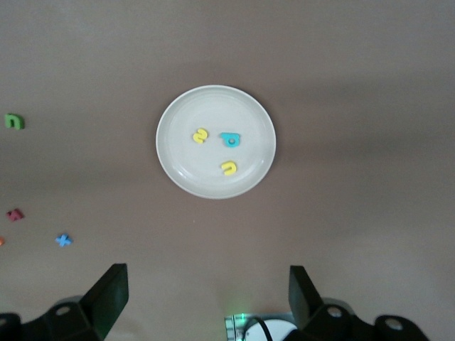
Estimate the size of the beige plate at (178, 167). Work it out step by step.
True size ≈ 19.8 cm
Opposite edges: (156, 142), (276, 142)
Apparent size = 276 - 156 = 120 px
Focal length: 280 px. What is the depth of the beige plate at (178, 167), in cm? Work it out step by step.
Distance = focal length · true size / apparent size = 280 · 19.8 / 120 = 46.2 cm
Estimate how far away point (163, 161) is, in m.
0.469
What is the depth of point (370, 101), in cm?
44.9
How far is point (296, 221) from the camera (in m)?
0.549
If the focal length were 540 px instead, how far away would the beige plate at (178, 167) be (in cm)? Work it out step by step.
Distance = focal length · true size / apparent size = 540 · 19.8 / 120 = 89.1 cm
